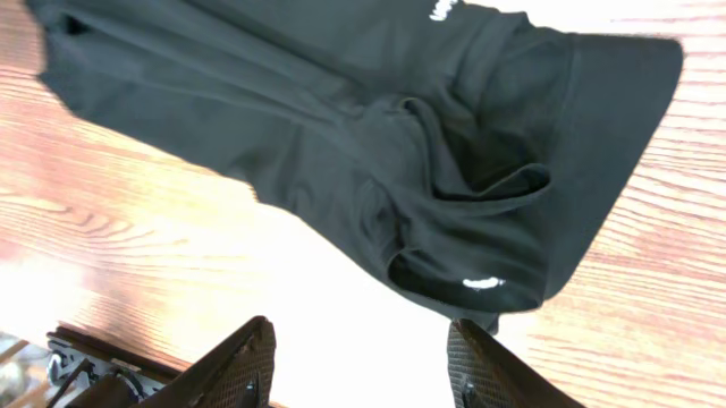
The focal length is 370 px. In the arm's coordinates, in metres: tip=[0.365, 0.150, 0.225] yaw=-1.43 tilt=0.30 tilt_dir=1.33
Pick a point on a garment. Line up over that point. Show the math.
Garment: at (442, 130)
Going straight down, the gripper lands at: (434, 167)
Error right in the image: about 0.004 m
Error up in the image: about 0.027 m
Image right, in the arm's axes = (cos(yaw), sin(yaw)) = (cos(-1.43), sin(-1.43)) = (0.140, -0.990)
Image up, in the arm's axes = (-sin(yaw), cos(yaw)) = (0.990, 0.140)
Move = error right * image right + error up * image up = 0.004 * (0.140, -0.990) + 0.027 * (0.990, 0.140) = (0.027, 0.000) m
Target = tip + move = (0.365, 0.150) + (0.027, 0.000) = (0.392, 0.150) m
Distance to move = sqrt(0.027^2 + 0.000^2) = 0.027 m
Lined up before the move (within 0.02 m)? 0.027 >= 0.02, so no
